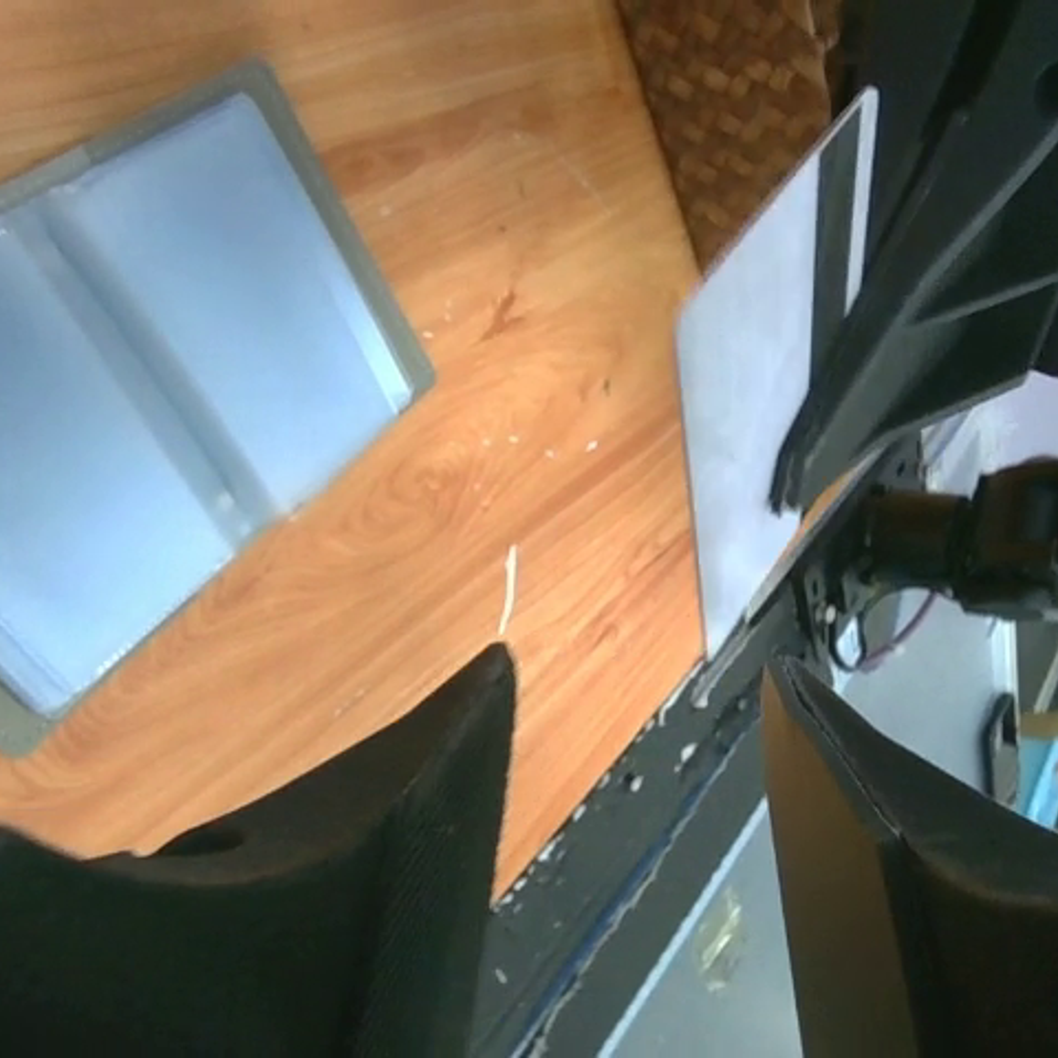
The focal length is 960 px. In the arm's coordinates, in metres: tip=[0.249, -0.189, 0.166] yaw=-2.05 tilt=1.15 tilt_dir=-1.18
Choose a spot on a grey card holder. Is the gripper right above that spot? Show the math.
Grey card holder: at (14, 424)
Where the gripper would land: (144, 568)
Offset right in the image: about -0.027 m
Offset up in the image: about 0.035 m
Image right, in the arm's axes = (cos(yaw), sin(yaw)) = (cos(-2.05), sin(-2.05)) = (-0.461, -0.887)
Image up, in the arm's axes = (-sin(yaw), cos(yaw)) = (0.887, -0.461)
Move = offset right * image right + offset up * image up = -0.027 * (-0.461, -0.887) + 0.035 * (0.887, -0.461) = (0.043, 0.008) m
New position = tip + move = (0.249, -0.189) + (0.043, 0.008) = (0.292, -0.181) m
Distance to move = sqrt(0.043^2 + 0.008^2) = 0.044 m
Lined up (within 0.02 m)? 0.044 >= 0.02, so no
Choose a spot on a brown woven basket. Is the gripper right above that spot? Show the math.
Brown woven basket: at (728, 54)
Where the gripper would land: (144, 568)
Offset right in the image: about 0.204 m
Offset up in the image: about 0.182 m
Image right, in the arm's axes = (cos(yaw), sin(yaw)) = (cos(-2.05), sin(-2.05)) = (-0.461, -0.887)
Image up, in the arm's axes = (-sin(yaw), cos(yaw)) = (0.887, -0.461)
Move = offset right * image right + offset up * image up = 0.204 * (-0.461, -0.887) + 0.182 * (0.887, -0.461) = (0.067, -0.265) m
New position = tip + move = (0.249, -0.189) + (0.067, -0.265) = (0.316, -0.454) m
Distance to move = sqrt(0.067^2 + (-0.265)^2) = 0.273 m
Lined up (within 0.02 m)? 0.273 >= 0.02, so no
